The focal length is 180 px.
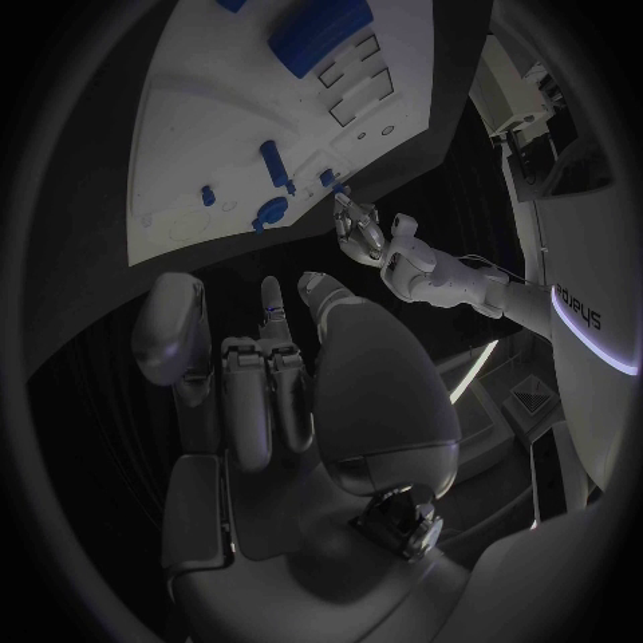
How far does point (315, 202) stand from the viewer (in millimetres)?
404

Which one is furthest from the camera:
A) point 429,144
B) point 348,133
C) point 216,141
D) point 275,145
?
point 429,144

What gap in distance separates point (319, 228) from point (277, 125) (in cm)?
56.5

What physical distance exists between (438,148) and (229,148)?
0.540 metres

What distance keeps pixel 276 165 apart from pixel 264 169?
0.170ft

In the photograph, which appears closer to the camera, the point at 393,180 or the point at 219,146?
the point at 219,146

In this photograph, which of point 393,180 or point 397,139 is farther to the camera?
point 393,180

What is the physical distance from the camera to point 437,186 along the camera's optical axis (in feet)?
3.423

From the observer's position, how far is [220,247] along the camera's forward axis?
0.338m

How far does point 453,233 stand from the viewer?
3.517 feet

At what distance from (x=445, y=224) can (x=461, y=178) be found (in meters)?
0.328

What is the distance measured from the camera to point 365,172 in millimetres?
361

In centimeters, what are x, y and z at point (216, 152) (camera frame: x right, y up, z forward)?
(-8.9, 11.9, 11.7)

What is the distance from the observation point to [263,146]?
5.57 inches

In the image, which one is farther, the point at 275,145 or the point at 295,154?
the point at 295,154

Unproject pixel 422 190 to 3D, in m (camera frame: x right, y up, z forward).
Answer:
(0.796, 0.788, 1.091)

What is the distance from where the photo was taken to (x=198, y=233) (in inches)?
9.29

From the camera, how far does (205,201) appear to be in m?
0.147

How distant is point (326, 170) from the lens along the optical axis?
0.268 m

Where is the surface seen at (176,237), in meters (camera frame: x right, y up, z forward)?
(-0.204, 0.096, 0.201)

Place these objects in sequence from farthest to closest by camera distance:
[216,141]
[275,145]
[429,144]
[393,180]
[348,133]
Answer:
1. [393,180]
2. [429,144]
3. [348,133]
4. [275,145]
5. [216,141]

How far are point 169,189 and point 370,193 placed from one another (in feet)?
1.913

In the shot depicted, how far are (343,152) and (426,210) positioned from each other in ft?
4.138
